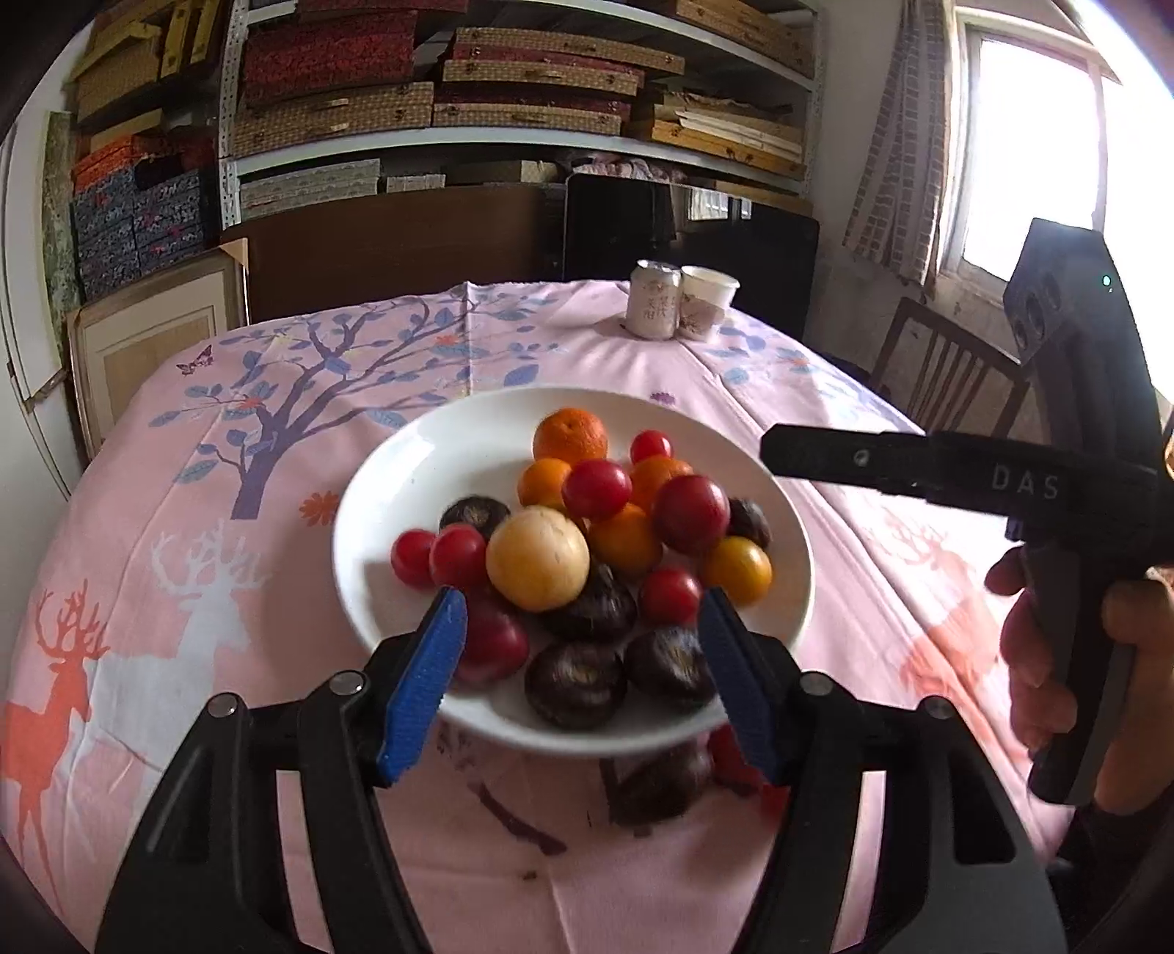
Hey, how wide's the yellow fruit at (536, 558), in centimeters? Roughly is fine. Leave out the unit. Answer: 4
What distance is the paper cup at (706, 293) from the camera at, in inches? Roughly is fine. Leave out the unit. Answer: 20
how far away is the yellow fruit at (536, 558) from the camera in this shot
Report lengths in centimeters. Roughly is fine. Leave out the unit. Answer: 17
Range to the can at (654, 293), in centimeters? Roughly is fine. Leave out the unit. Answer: 50
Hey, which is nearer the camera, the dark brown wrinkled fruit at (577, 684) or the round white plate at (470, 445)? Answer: dark brown wrinkled fruit
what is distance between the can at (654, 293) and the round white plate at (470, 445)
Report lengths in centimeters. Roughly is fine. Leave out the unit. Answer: 32
